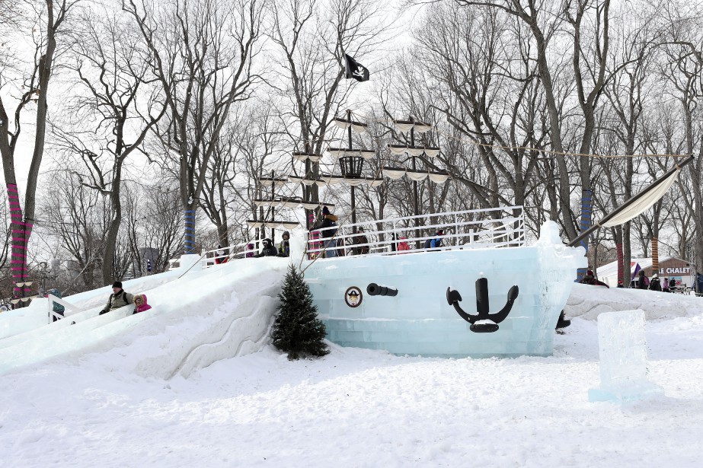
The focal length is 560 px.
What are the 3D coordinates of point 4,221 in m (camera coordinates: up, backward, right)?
(0.83, -36.19, -22.26)

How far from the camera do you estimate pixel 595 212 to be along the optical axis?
39438 millimetres

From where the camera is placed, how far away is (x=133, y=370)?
9305mm

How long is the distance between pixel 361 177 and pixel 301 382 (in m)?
11.2

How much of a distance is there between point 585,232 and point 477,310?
9.32 feet

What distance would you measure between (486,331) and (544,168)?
19.0m

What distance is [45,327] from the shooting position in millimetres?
11461

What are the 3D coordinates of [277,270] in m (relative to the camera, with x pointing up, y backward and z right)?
(-0.96, -14.85, -1.94)

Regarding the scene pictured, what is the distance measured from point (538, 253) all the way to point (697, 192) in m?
18.1

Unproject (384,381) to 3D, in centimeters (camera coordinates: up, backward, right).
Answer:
(-266, -1017, 59)

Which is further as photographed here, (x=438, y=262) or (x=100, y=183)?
(x=100, y=183)

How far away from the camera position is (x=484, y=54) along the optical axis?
80.0 feet

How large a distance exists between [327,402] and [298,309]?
15.8 ft

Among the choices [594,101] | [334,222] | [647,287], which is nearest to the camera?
[334,222]

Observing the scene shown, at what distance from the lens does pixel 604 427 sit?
21.5ft

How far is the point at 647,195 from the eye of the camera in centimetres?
1157

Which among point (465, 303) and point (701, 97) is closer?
point (465, 303)

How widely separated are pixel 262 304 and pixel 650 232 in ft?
113

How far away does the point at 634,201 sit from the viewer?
38.0 ft

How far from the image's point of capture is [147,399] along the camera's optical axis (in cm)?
836

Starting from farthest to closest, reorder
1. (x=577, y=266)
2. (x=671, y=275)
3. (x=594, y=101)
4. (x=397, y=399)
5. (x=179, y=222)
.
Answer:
(x=671, y=275) > (x=179, y=222) > (x=594, y=101) > (x=577, y=266) > (x=397, y=399)

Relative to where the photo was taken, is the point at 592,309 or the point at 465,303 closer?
the point at 465,303

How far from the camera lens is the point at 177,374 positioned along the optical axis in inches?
396
